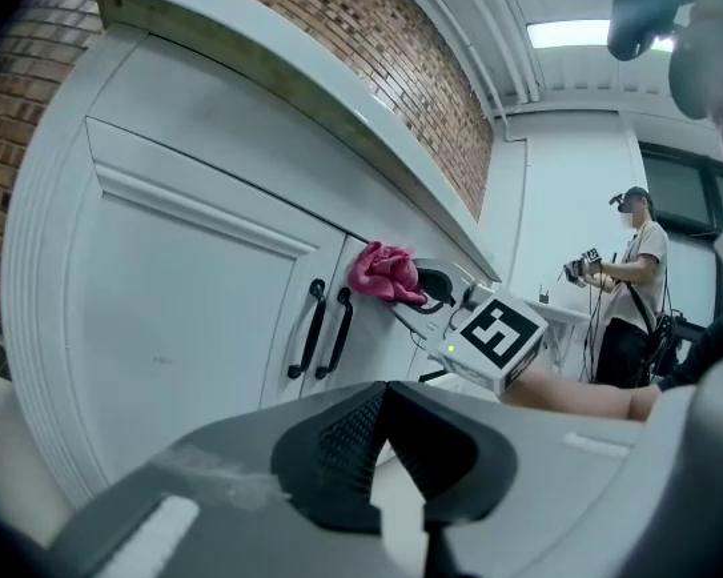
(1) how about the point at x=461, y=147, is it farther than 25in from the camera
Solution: Yep.
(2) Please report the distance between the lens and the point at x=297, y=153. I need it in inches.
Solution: 6.8in.
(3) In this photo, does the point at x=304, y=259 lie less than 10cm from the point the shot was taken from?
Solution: Nope.
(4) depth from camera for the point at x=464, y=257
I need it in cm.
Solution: 44.7cm.
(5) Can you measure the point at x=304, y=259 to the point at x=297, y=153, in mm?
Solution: 108mm.
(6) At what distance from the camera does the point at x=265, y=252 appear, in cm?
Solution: 18.7cm.
